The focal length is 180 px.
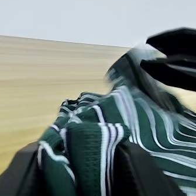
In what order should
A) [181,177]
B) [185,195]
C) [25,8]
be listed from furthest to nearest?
[25,8] > [181,177] > [185,195]

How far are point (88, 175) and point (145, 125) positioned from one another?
8.0 centimetres

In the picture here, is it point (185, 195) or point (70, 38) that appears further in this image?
point (70, 38)

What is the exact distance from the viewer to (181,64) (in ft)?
0.59

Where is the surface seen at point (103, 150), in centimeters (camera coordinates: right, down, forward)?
(0.3, 2.2, 7.2)

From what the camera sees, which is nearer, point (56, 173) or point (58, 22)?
point (56, 173)

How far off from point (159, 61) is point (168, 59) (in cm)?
1.1

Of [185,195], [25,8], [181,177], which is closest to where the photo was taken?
[185,195]

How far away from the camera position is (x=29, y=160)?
0.209 feet

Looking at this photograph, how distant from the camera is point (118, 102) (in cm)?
13.0

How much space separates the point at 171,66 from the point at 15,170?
0.539ft

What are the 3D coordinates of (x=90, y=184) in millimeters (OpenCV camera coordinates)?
(-3, 34, 65)

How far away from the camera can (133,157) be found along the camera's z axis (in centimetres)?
6.8

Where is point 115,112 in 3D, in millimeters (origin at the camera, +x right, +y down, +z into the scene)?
(12, 10, 121)

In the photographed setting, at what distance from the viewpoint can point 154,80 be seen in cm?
18.7

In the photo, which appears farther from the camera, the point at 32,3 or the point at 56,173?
the point at 32,3

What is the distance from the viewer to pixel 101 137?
75 mm

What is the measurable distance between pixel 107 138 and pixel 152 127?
74 mm

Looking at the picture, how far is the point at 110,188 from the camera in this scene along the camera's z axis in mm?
68

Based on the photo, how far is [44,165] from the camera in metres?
0.07

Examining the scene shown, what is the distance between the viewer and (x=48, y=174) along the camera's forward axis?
0.211ft

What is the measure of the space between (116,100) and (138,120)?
0.88 inches
